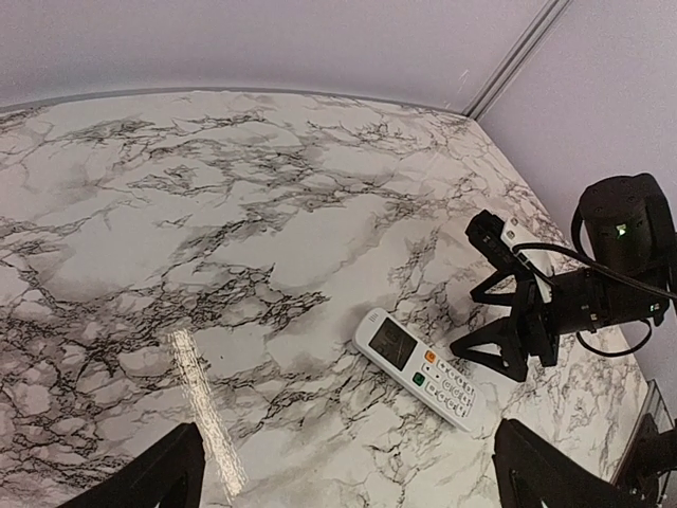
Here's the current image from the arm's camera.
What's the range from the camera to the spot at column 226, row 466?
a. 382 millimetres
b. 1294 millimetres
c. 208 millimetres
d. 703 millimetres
c. 208 millimetres

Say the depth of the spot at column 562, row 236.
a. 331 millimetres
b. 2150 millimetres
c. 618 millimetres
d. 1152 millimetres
c. 618 millimetres

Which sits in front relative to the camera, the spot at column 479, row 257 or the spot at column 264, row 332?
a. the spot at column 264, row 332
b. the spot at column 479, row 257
a. the spot at column 264, row 332

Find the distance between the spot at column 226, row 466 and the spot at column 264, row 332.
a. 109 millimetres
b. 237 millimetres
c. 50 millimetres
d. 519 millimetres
a. 109 millimetres

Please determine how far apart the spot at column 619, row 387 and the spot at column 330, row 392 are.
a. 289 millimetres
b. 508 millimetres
b. 508 millimetres

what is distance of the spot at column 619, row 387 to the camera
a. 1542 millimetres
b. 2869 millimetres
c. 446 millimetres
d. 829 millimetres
c. 446 millimetres

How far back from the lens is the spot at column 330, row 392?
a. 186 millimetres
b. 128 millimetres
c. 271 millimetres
c. 271 millimetres

